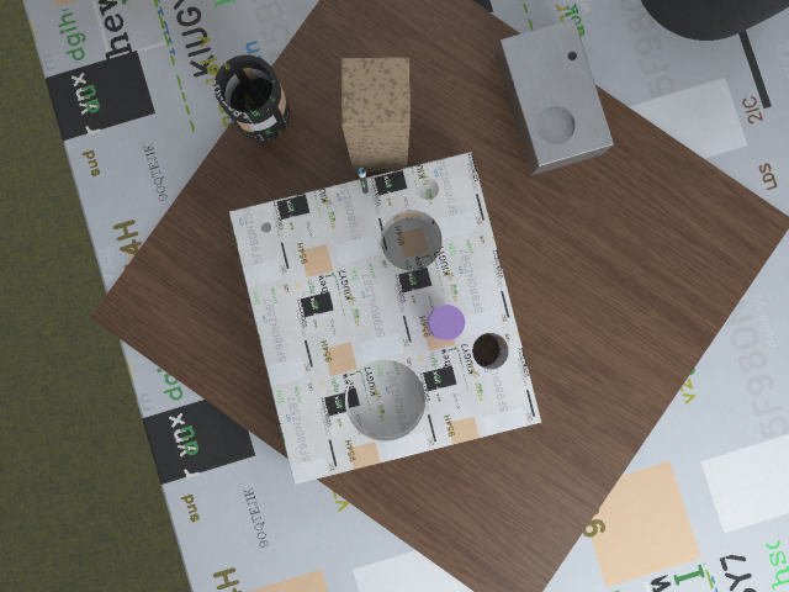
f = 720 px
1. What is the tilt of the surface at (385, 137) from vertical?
0°
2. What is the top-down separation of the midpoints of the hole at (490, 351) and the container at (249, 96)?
9 inches
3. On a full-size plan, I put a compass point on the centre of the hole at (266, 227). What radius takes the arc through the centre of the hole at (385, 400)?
5 inches
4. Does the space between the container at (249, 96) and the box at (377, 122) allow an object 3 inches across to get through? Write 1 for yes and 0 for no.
0
